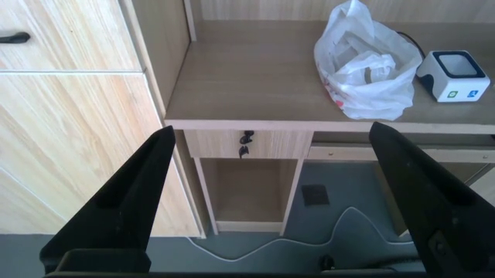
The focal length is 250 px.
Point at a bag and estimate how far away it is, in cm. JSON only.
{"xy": [368, 60], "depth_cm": 46.8}
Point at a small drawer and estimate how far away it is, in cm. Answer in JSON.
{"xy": [213, 144], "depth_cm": 59.5}
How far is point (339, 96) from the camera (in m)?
0.519
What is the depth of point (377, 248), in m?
1.031
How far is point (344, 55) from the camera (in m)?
0.569
